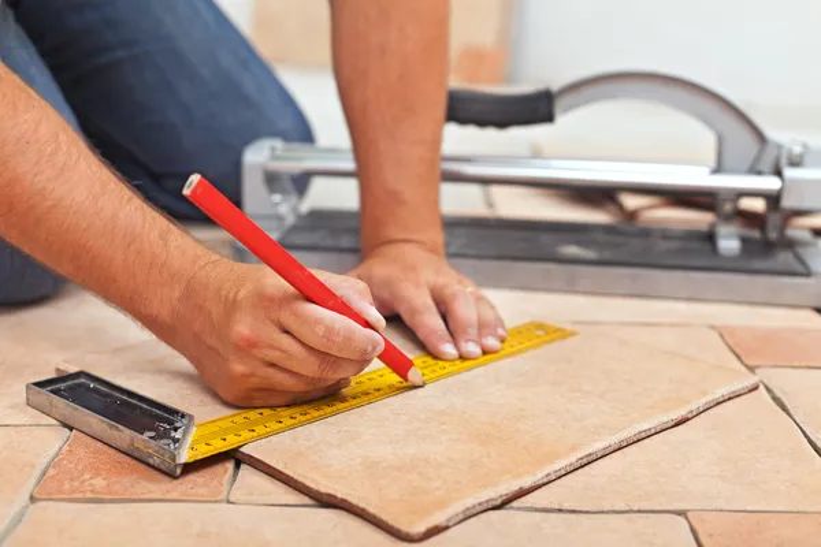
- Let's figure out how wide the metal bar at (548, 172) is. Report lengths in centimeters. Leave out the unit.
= 2.2
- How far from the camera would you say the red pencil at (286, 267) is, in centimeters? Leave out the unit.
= 87.1
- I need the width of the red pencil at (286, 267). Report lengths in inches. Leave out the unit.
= 0.5
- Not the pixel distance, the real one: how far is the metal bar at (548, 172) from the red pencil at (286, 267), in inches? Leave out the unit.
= 19.6
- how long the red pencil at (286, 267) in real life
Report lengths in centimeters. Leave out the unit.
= 17.7
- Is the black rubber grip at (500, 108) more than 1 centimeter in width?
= yes
